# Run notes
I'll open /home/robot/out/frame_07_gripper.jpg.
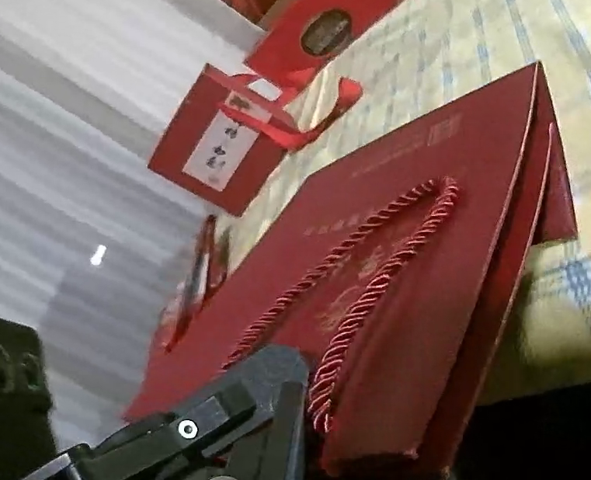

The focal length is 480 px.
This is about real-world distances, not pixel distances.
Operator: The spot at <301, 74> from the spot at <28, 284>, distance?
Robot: Around 483 mm.
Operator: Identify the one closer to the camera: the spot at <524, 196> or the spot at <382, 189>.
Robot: The spot at <524, 196>.
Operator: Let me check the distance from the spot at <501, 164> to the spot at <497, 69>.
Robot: Around 136 mm.
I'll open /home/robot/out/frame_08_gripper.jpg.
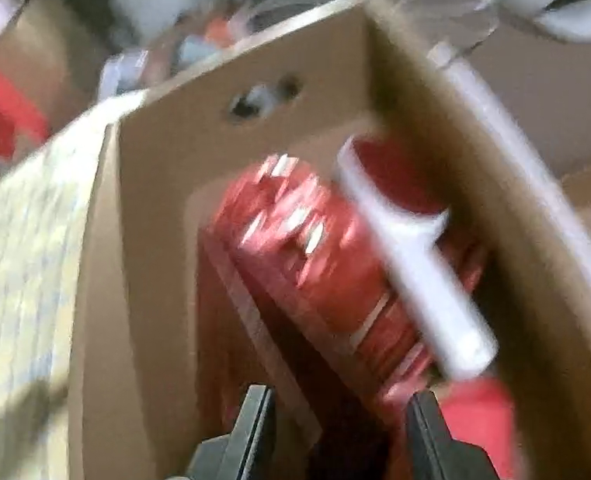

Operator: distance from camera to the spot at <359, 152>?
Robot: Around 329 mm.
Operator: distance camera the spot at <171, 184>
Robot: Around 426 mm.
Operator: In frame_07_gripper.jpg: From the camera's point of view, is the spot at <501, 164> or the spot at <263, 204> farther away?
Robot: The spot at <263, 204>.
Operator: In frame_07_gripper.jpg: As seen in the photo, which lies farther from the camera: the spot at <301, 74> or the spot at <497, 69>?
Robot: The spot at <301, 74>.
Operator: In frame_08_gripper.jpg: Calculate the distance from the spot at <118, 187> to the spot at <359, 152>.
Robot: Around 176 mm.
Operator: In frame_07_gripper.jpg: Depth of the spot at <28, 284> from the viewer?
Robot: Around 626 mm.
